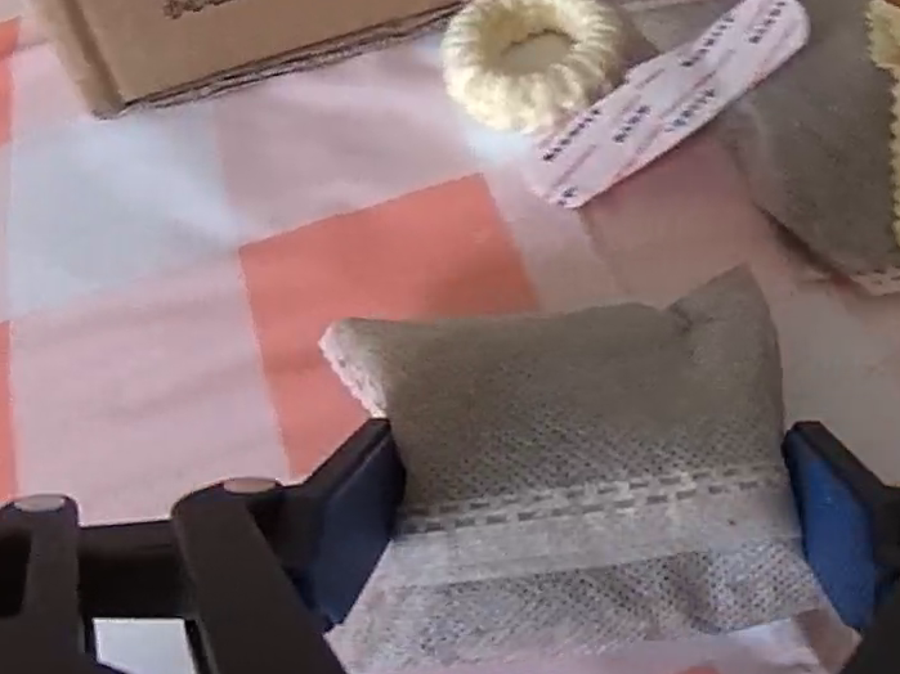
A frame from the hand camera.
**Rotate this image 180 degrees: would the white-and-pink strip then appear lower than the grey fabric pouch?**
yes

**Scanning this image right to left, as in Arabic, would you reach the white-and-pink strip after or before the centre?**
before

